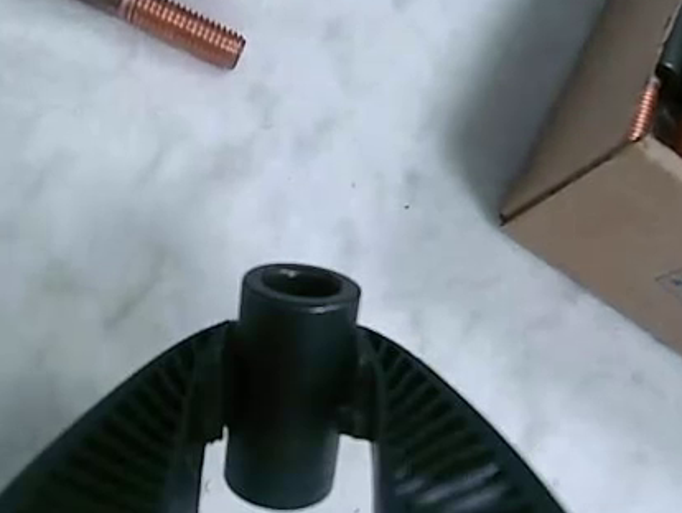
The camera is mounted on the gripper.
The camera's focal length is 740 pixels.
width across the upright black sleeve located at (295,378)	2.0 centimeters.
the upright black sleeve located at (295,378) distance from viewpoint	11.5 centimeters.
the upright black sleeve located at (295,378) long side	4.1 centimeters.
